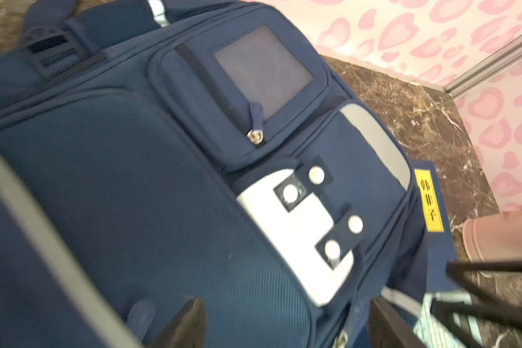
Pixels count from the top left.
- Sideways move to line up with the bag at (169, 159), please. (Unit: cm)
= left by 8.2
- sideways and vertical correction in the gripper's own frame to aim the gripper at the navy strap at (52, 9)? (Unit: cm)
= left by 21.1; up by 11.4
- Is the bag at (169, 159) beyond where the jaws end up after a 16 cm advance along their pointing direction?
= No.
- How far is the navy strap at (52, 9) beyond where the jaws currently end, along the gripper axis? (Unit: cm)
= 20.4
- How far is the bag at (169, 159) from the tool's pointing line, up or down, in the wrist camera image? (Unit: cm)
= up by 1.6
